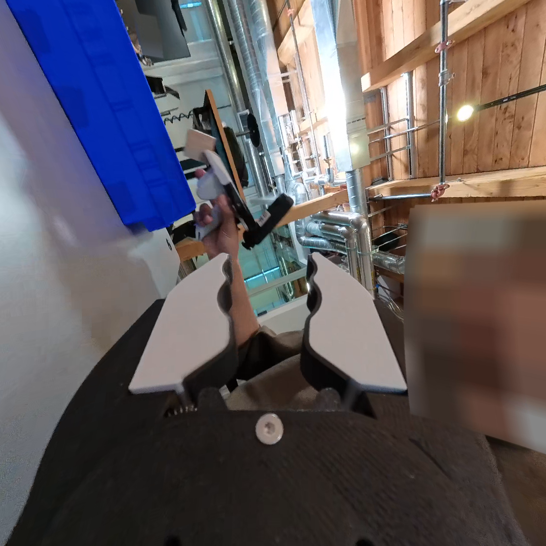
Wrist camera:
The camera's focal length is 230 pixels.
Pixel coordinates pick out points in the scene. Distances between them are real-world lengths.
> Please give distance of the spot at (x=123, y=116) from the spot at (x=370, y=91). Use a full sentence.
The segment joining the spot at (x=123, y=116) and the spot at (x=370, y=91) has a length of 145.2in.
> please estimate depth for the spot at (x=141, y=73)
Use a full sentence.
The spot at (x=141, y=73) appears at a camera distance of 10.6in.
> I'm trying to figure out if the spot at (x=96, y=266) or the spot at (x=370, y=91) is closer to the camera. Which? Use a full sentence.
Measured from the camera, the closer of the spot at (x=96, y=266) and the spot at (x=370, y=91) is the spot at (x=96, y=266).
> Estimate depth: the spot at (x=123, y=116). Use a full sentence.
The range from the camera to the spot at (x=123, y=116) is 11.0in.
> Are the camera and the spot at (x=361, y=51) separated by more than 200in?
Nope.
